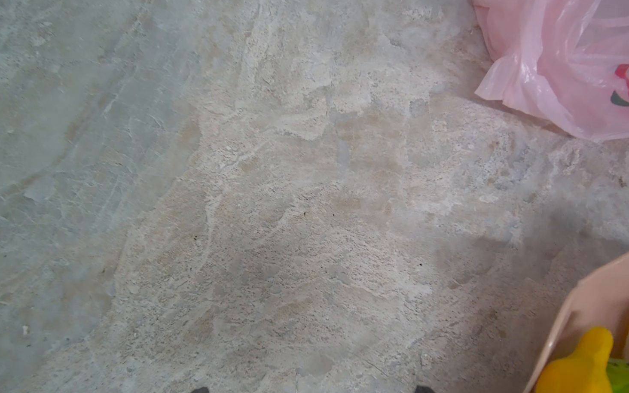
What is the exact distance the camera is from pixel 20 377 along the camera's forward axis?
0.14m

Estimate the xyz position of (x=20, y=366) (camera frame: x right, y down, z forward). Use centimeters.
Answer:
(-15.8, 8.5, 14.5)

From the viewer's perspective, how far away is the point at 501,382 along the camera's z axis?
17.8 centimetres

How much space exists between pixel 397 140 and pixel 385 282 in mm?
107

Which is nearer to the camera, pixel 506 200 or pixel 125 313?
pixel 125 313

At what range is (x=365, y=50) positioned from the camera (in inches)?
10.49

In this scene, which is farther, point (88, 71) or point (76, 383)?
point (88, 71)

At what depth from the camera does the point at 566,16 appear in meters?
0.21

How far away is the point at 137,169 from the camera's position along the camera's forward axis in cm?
19.7

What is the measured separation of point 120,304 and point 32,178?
0.10m

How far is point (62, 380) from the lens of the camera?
5.75 inches

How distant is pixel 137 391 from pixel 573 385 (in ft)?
0.71

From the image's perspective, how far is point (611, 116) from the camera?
238 millimetres

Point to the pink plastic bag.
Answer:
(609, 52)

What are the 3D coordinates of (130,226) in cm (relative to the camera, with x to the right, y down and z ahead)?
(-11.6, 1.8, 18.2)

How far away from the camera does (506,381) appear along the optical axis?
0.588 feet

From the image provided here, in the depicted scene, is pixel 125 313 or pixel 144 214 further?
pixel 144 214

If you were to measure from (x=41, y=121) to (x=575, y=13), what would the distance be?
364 mm
